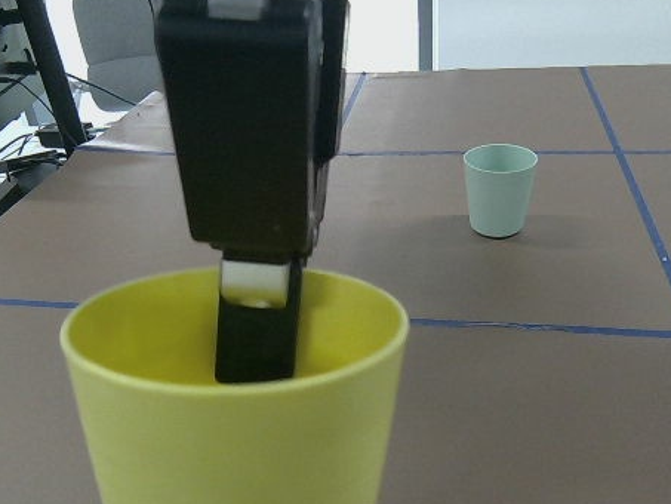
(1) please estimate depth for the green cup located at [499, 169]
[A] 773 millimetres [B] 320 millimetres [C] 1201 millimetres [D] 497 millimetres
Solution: A
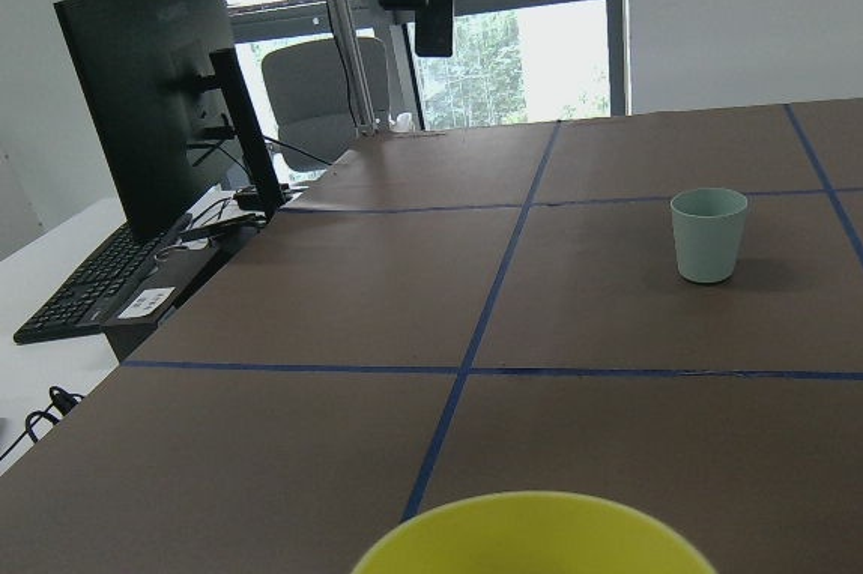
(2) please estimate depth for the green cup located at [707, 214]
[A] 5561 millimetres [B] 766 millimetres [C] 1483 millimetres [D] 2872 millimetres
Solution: B
